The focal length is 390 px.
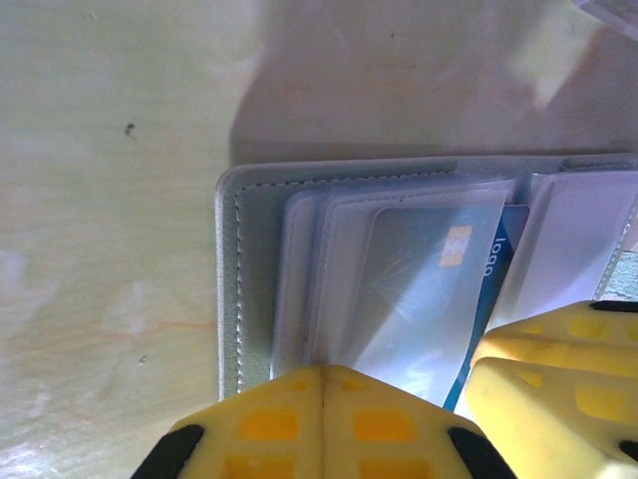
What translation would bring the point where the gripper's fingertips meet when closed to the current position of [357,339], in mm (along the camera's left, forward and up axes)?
(-8, 1, 5)

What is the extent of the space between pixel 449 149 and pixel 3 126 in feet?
0.284

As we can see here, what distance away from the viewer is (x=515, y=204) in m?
0.111

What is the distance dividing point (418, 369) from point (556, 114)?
83 mm

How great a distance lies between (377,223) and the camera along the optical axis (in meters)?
0.086

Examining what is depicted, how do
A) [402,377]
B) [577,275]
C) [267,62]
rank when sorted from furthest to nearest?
[577,275] > [402,377] > [267,62]

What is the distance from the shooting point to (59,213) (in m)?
0.061

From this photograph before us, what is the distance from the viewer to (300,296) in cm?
8.6

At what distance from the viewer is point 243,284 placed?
0.269 ft

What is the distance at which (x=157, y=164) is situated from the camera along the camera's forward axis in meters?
0.065

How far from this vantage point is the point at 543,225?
121 millimetres

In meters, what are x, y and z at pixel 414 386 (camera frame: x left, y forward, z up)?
(-0.028, 0.116, -0.044)

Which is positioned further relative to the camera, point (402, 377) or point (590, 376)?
point (402, 377)

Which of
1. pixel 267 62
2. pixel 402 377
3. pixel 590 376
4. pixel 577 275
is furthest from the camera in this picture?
pixel 577 275

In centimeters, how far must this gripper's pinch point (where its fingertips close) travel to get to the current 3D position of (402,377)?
2.9

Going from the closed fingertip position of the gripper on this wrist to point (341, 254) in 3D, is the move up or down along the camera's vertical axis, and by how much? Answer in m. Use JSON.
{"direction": "up", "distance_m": 0.026}

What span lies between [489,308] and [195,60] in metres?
0.106

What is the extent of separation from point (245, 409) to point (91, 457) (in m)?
0.041

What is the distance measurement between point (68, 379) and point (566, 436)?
9.8cm

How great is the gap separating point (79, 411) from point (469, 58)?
11.1cm

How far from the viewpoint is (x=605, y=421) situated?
0.257ft

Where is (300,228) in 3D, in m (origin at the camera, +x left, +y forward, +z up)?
(0.004, 0.080, 0.002)

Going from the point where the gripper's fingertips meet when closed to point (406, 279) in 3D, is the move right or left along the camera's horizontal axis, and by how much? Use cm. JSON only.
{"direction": "right", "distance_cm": 2.0}

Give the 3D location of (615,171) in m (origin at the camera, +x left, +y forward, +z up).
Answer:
(-0.098, 0.129, 0.023)

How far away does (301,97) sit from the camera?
0.072 metres

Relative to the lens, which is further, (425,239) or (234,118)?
(425,239)
